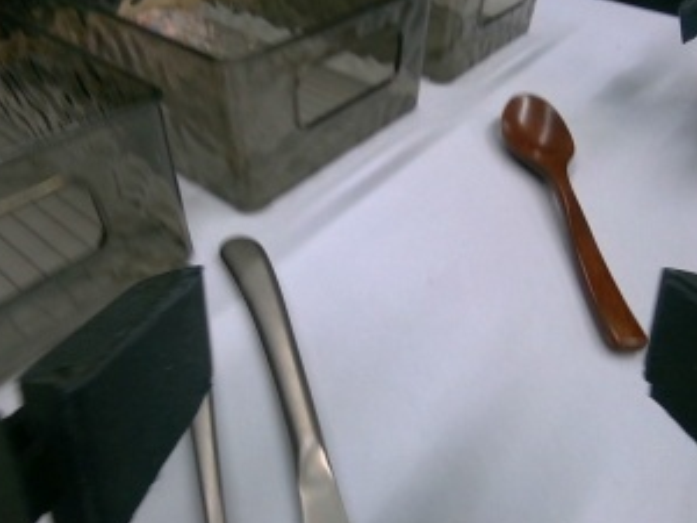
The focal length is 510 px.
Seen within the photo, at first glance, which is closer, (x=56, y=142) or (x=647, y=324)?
(x=56, y=142)

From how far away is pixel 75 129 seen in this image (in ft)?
0.519

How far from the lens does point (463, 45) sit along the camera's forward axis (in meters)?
0.344

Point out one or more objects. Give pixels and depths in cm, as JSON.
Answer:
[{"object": "metal knife", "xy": [279, 352], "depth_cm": 18.9}]

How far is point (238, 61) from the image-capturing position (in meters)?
0.197

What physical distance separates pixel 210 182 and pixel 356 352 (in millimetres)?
118

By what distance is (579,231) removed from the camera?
0.233 meters

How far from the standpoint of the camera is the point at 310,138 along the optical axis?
253 mm

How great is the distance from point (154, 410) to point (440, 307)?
0.495 ft

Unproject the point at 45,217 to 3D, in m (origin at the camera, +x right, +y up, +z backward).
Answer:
(-0.138, 0.020, -0.240)

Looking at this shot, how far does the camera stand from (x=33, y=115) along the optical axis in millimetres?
262

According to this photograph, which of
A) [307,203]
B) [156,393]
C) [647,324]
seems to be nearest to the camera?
[156,393]

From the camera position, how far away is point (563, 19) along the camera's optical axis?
17.61 inches

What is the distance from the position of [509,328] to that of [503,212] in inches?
2.96

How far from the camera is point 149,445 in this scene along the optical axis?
0.244 feet

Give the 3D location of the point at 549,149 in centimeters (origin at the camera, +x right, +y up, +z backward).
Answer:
(11.2, 6.2, -27.3)

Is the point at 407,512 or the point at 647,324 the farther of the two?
the point at 647,324

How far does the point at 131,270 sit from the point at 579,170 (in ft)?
0.788
